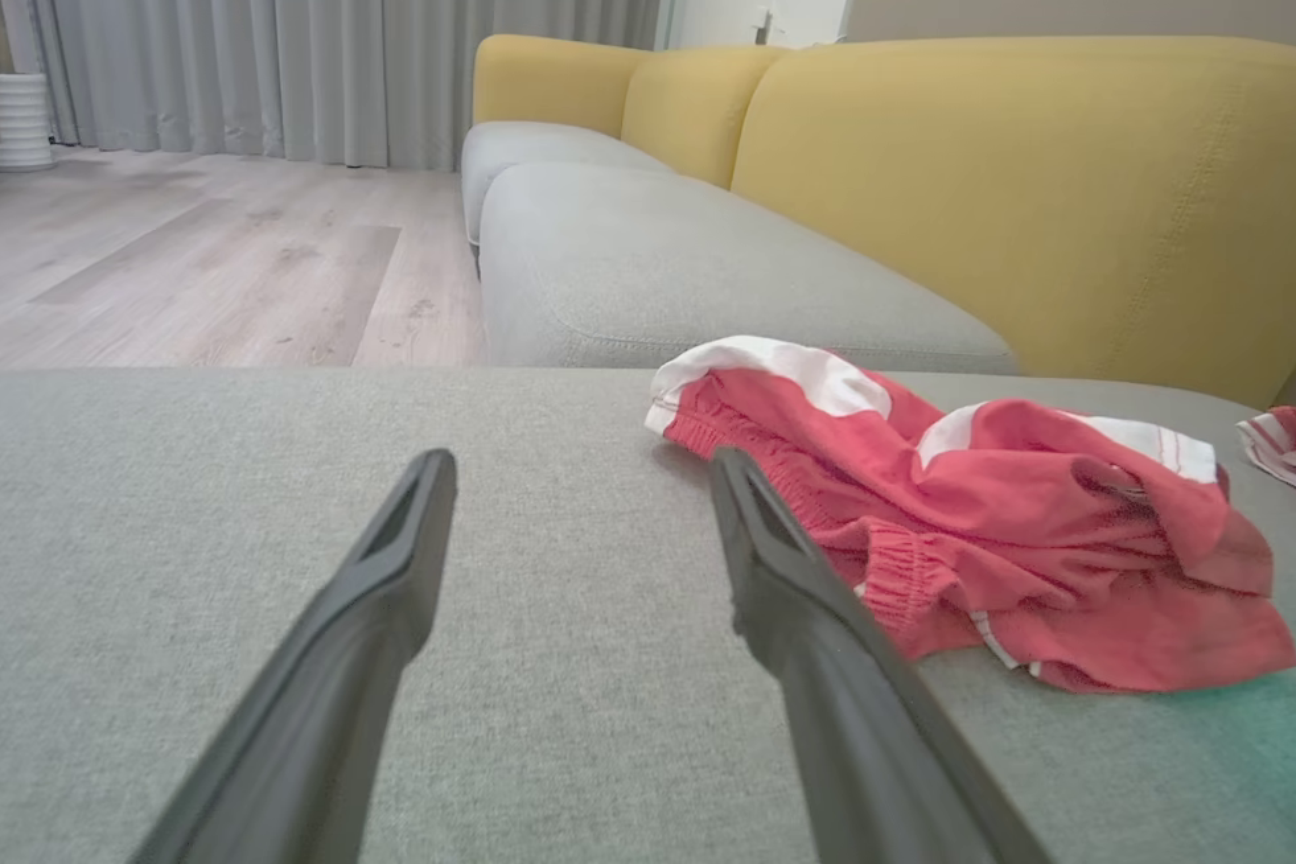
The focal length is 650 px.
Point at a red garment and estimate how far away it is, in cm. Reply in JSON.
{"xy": [1033, 531], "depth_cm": 21.4}
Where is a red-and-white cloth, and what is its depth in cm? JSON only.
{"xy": [1280, 432], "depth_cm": 38.2}
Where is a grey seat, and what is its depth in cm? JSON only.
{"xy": [640, 264], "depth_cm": 73.0}
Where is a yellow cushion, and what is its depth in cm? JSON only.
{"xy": [1122, 188], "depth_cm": 64.8}
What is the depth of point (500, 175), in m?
1.473
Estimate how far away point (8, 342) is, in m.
1.177
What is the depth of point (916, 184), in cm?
95.0
